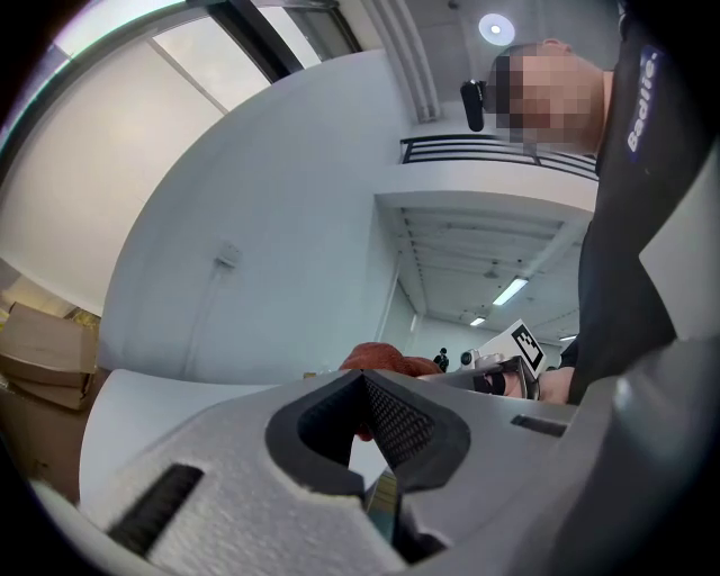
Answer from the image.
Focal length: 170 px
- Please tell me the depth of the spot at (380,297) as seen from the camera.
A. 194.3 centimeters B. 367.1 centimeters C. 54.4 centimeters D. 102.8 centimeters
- A.
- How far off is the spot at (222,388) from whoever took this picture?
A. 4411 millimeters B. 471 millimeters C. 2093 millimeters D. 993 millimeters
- B.
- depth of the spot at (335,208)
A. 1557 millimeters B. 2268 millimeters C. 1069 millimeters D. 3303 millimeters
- C.
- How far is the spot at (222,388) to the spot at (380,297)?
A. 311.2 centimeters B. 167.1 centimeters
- B.
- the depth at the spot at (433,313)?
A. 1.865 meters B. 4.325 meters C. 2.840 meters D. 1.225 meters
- B.
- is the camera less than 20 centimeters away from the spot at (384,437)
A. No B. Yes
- B.
